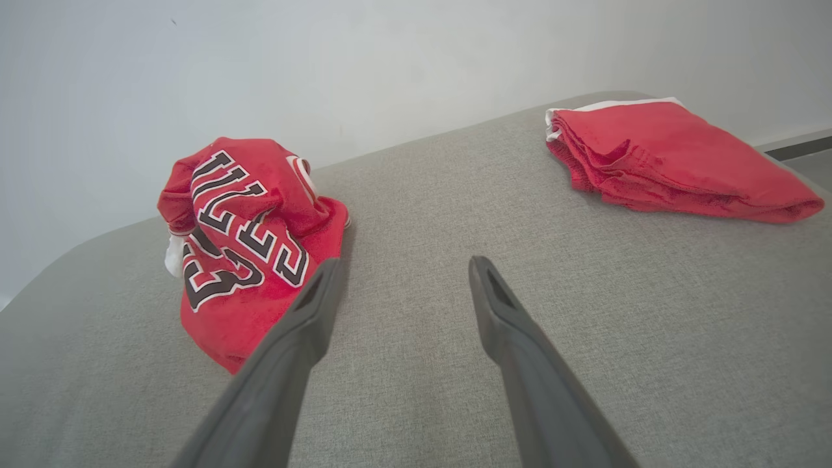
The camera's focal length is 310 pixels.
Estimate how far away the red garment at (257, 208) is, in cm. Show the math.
True size ~ 14.3 cm
Endpoints: (183, 293), (301, 159)
Size in pixels = sqrt((301 - 183)**2 + (293 - 159)**2) = 179 px
Distance from the camera = focal length * true size / size in pixels = 310 * 14.3 / 179 = 24.8 cm
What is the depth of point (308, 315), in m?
0.083
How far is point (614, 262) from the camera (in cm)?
22.7
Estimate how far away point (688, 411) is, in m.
0.162
